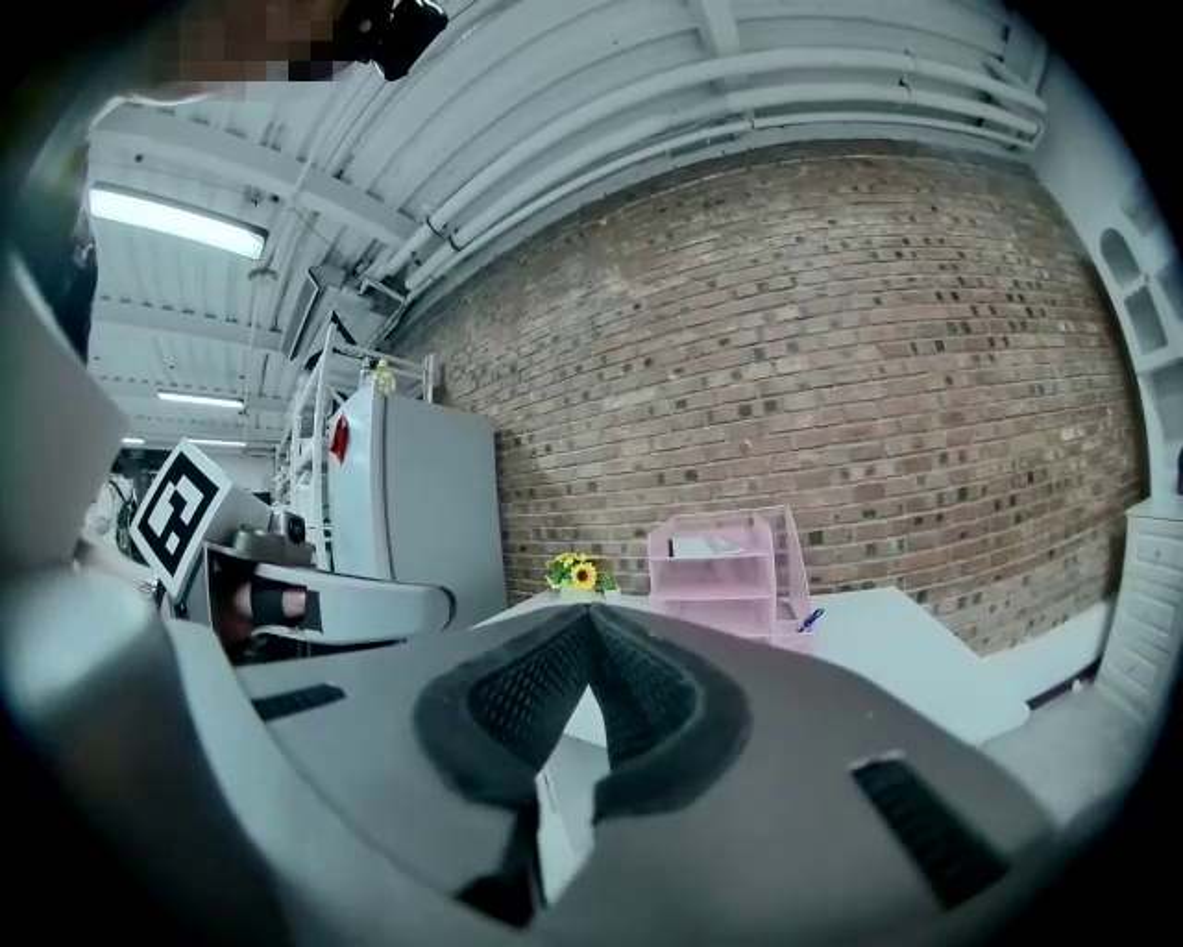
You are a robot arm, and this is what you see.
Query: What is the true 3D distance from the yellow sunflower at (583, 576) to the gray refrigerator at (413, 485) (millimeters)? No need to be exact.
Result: Somewhere around 634 millimeters.
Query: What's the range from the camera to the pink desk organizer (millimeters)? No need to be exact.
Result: The camera is 438 millimeters from the pink desk organizer.
